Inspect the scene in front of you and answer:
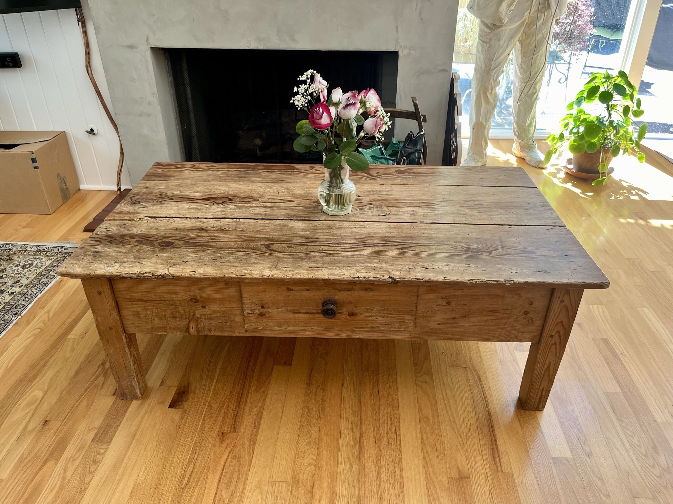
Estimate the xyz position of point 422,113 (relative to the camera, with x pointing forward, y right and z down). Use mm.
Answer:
(2650, 455, -737)

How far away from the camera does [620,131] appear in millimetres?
2986

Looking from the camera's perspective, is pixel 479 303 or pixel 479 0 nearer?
pixel 479 303

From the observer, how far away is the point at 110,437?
145 centimetres

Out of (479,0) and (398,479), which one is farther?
(479,0)

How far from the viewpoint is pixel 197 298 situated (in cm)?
137

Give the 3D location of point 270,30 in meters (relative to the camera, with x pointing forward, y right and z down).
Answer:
(2.49, -0.33, -1.11)

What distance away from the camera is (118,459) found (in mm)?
1387

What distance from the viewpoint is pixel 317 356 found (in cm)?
177

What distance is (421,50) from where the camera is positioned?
8.18 feet

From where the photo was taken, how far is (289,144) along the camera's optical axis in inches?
122

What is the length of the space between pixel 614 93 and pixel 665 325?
168cm

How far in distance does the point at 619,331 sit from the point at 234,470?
58.4 inches

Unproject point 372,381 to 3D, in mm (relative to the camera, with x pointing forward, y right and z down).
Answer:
(1659, 121, 433)

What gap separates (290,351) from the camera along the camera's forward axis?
1795mm

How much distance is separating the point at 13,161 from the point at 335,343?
2.01 meters

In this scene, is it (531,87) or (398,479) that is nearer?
(398,479)

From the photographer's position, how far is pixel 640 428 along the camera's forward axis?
1.49 meters

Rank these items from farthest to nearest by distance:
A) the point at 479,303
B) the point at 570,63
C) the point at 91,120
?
the point at 570,63, the point at 91,120, the point at 479,303

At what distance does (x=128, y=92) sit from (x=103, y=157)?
1.69 feet

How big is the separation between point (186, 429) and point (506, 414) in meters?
0.97

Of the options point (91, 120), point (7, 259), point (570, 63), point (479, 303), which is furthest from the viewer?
point (570, 63)

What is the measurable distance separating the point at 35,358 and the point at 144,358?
0.38 metres
